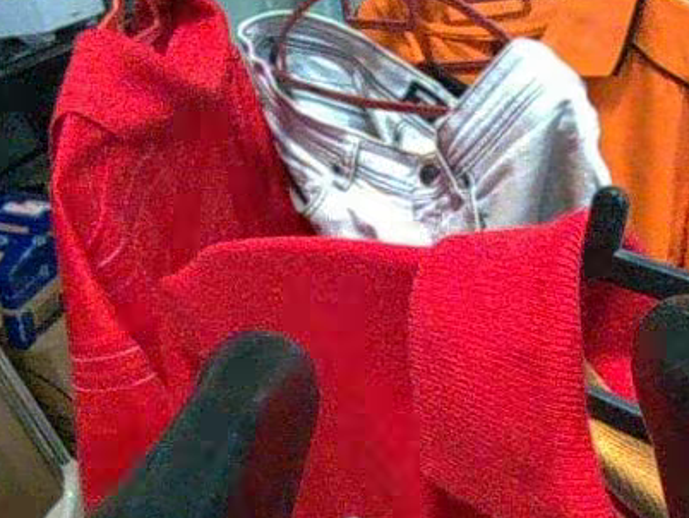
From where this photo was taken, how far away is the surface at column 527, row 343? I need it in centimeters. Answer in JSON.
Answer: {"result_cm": 15.4}
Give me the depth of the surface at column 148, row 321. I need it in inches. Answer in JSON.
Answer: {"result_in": 14.6}
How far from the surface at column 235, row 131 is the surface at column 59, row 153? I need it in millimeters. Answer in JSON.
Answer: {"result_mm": 128}
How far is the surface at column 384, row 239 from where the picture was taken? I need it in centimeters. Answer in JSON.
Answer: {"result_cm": 44.5}
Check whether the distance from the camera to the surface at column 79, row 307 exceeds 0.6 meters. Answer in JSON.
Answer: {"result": false}
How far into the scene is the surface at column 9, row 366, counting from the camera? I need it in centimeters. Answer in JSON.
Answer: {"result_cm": 97.0}
